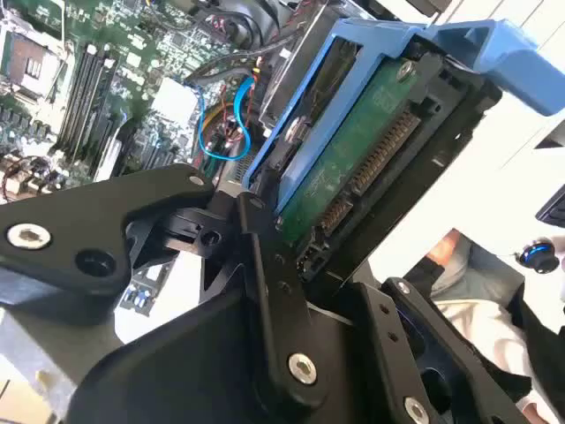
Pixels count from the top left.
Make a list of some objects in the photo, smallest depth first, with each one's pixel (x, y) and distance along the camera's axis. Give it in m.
blue cable: [248, 83]; 0.322 m
green computer motherboard: [150, 44]; 0.389 m

